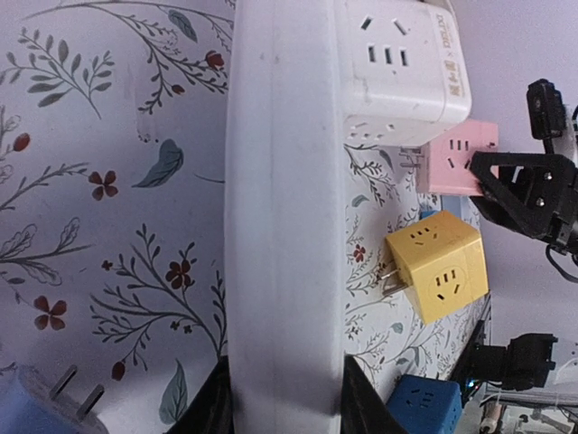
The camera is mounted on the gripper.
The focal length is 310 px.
> Estimate the distance between the camera and point (x=241, y=232). Use inches.
Around 2.8 in.
> I'd like the distance from the camera to point (x=41, y=121). Use inches.
Around 3.5 in.
> Find the difference in distance from the camera, point (x=378, y=236) versus point (x=191, y=162). Use inches.
The gap is 4.1 in.
> Depth reading at point (x=179, y=146)? Use inches.
Point (x=179, y=146) sits about 5.2 in away.
> Between point (x=191, y=162) and point (x=179, y=146), what's the distance? Use inches.
approx 0.4 in
